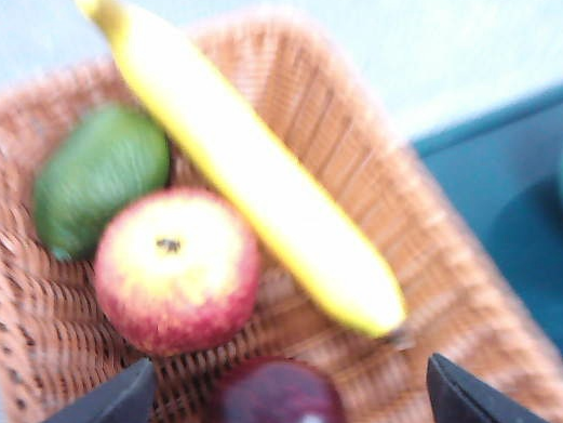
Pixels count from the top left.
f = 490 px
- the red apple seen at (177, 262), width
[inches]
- 2.6 in.
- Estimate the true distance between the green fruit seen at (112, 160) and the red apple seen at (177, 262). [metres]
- 0.072 m.
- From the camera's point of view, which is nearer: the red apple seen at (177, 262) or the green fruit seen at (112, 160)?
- The red apple.
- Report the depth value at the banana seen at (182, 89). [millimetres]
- 227 mm.
